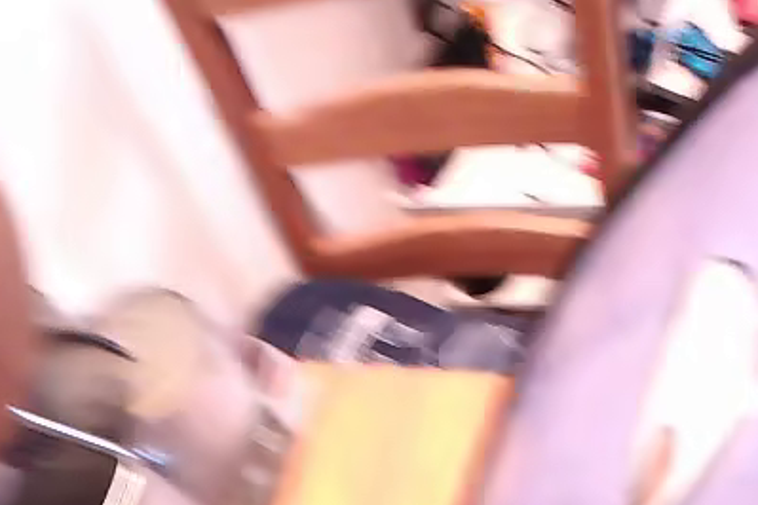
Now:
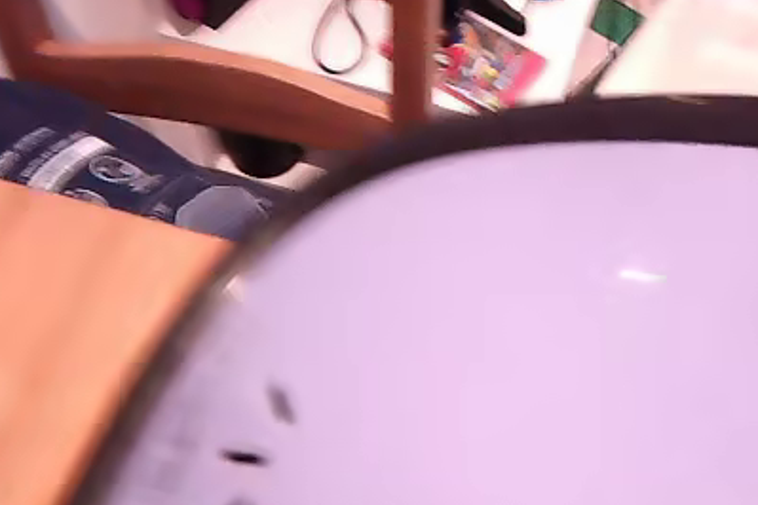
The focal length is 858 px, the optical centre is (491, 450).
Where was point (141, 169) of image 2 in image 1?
[413, 328]
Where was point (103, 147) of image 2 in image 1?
[383, 317]
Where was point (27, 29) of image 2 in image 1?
[305, 234]
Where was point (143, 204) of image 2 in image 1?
[419, 355]
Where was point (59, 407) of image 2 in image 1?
out of view
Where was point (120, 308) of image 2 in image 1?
[424, 443]
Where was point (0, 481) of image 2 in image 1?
out of view
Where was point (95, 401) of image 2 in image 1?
out of view
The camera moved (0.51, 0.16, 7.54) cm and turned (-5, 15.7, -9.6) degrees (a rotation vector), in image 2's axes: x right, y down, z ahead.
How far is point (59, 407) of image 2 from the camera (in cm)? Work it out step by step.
Same point in image 1: out of view, so can't triangulate
Estimated depth: about 41.3 cm
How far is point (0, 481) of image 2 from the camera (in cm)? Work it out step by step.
Same point in image 1: out of view, so can't triangulate
Estimated depth: about 39.7 cm
